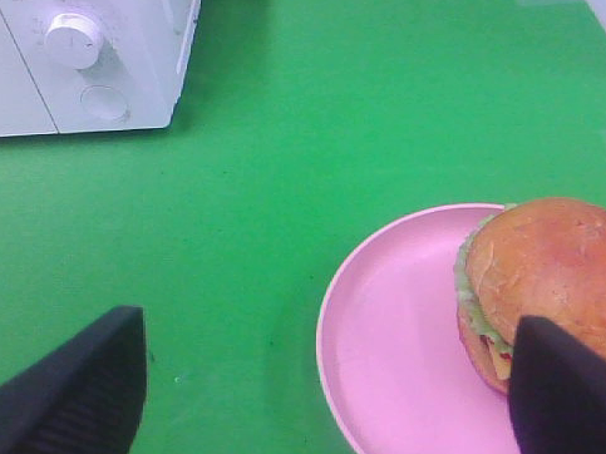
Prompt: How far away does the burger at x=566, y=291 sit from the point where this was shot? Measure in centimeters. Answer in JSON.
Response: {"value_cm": 30.5}

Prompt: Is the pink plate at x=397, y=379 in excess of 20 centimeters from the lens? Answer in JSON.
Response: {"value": true}

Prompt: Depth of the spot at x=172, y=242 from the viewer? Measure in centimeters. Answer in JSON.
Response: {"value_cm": 46.9}

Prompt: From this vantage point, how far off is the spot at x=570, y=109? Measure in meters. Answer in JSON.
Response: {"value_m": 0.527}

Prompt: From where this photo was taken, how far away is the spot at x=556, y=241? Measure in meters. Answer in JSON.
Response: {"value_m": 0.316}

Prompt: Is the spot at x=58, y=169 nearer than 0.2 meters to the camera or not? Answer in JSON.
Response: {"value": false}

